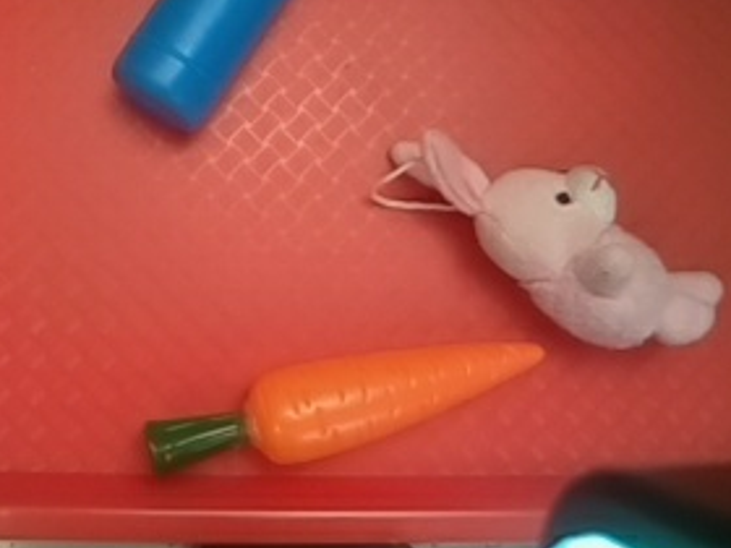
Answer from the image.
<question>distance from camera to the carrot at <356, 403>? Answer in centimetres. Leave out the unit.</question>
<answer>25.7</answer>
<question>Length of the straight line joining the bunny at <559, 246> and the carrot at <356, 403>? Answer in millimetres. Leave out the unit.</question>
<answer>73</answer>
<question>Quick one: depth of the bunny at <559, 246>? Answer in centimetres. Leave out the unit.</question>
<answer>25.1</answer>
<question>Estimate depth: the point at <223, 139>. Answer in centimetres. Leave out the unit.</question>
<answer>27.2</answer>
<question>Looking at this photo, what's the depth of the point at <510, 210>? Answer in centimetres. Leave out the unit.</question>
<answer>25.3</answer>
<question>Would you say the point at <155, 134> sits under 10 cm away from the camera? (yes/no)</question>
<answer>No.</answer>
